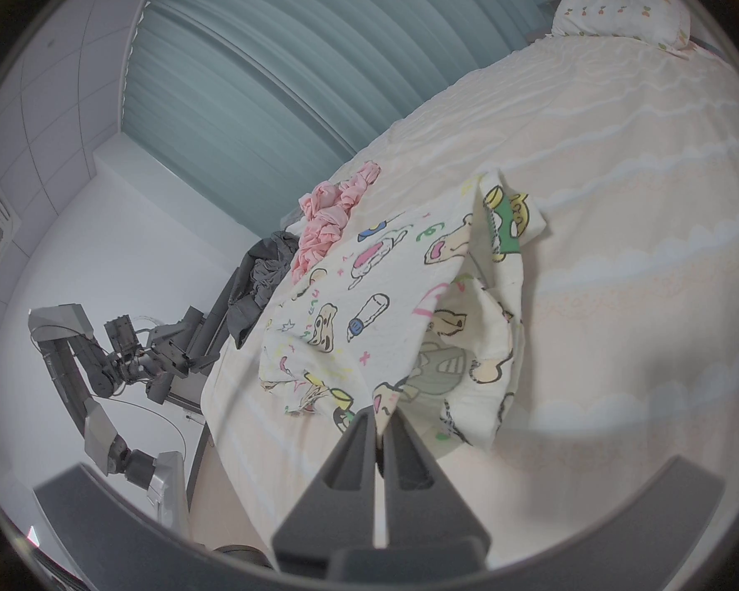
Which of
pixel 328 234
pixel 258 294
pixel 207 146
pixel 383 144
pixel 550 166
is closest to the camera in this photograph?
pixel 550 166

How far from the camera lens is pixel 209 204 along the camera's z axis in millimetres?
1980

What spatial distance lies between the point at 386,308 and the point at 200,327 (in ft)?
8.199

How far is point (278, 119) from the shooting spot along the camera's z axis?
1190mm

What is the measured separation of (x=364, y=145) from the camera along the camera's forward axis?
50.78 inches

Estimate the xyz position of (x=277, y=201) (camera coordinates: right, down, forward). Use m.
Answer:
(-0.864, -0.879, 1.835)

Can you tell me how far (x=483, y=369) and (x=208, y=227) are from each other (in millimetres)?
2754

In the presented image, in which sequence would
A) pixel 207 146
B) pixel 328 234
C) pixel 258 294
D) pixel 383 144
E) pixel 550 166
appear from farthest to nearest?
pixel 207 146, pixel 383 144, pixel 258 294, pixel 328 234, pixel 550 166

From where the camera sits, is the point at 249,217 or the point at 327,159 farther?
the point at 249,217

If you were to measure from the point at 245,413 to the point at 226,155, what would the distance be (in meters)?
2.121

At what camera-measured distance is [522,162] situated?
16.5 centimetres

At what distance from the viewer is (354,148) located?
131.8cm

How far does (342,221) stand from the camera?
45.0 cm

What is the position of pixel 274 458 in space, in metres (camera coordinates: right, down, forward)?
(-0.107, 0.182, 0.194)

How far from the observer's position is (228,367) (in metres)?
0.566

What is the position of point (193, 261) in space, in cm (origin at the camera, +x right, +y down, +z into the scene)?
(-189.1, -36.0, 190.3)

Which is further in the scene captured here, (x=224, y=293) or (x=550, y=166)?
(x=224, y=293)

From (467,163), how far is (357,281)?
0.722ft

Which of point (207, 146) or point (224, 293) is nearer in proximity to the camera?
point (207, 146)

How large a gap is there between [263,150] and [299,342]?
6.191ft

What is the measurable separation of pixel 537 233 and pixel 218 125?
2199 mm

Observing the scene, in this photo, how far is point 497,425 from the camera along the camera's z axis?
78 millimetres

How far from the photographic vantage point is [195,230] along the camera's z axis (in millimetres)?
1898
